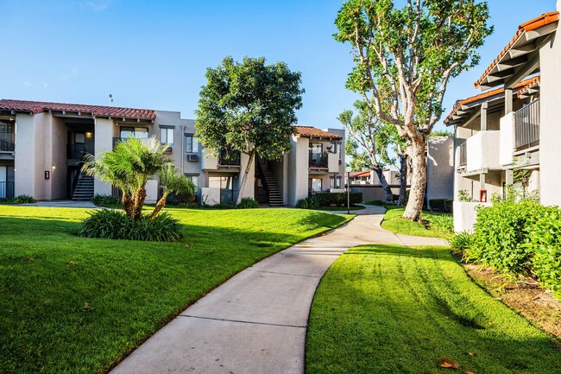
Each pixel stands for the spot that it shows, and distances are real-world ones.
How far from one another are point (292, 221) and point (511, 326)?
11.0 meters

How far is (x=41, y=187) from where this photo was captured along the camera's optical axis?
24359 millimetres

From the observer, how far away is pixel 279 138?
76.4ft

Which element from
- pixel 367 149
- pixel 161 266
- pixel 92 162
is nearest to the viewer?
pixel 161 266

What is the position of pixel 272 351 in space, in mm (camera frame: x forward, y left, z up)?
(3854, 92, -1847)

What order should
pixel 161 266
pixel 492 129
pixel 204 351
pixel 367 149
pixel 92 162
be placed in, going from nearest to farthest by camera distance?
pixel 204 351, pixel 161 266, pixel 92 162, pixel 492 129, pixel 367 149

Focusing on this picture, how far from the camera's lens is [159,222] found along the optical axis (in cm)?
1020

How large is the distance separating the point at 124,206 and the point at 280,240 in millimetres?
5057

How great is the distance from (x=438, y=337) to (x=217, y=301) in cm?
326

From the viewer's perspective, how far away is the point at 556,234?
5.35 metres

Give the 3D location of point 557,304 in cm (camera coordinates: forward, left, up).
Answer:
(556, -449, -190)

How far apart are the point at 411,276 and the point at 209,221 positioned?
31.7ft

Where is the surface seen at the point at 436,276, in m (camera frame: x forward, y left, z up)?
(7.41, -3.36, -1.93)

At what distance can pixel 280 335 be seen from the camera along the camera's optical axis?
14.1ft

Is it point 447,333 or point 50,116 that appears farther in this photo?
point 50,116

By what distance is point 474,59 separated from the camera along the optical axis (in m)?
16.8

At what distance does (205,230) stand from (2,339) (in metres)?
9.00

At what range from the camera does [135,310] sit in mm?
4730

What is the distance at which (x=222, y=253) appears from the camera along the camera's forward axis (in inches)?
345

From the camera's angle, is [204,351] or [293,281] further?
[293,281]

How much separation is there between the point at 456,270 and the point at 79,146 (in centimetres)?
2900

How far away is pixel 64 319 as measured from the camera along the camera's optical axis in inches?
161

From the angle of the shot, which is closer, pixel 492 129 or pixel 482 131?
pixel 482 131
